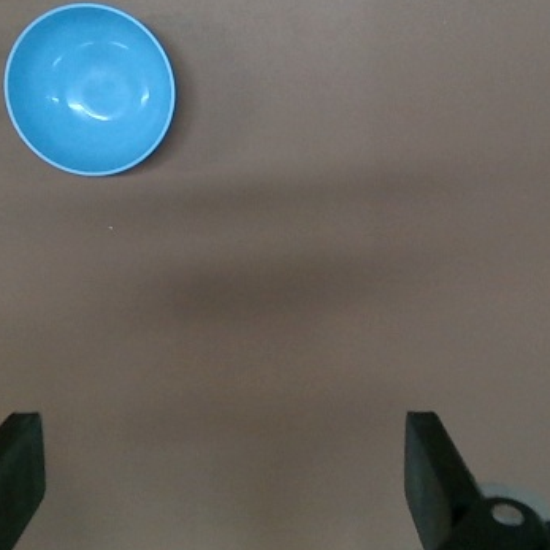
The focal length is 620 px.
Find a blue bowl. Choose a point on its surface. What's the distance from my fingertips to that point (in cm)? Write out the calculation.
Where the fingertips would meet: at (226, 426), depth ≈ 16.4 cm
Blue bowl: at (89, 84), depth ≈ 51.8 cm
Ahead = object depth - fingertip depth = 51.8 - 16.4 = 35.4 cm
Right of the fingertips ≈ -13.8 cm
Down from the fingertips ≈ -15.5 cm
Total distance = sqrt(ahead^2 + right^2 + down^2) = sqrt(35.4^2 + (-13.8)^2 + (-15.5)^2) = 41.0 cm
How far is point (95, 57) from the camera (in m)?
0.511
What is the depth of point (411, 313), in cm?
57.4
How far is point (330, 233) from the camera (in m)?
0.558
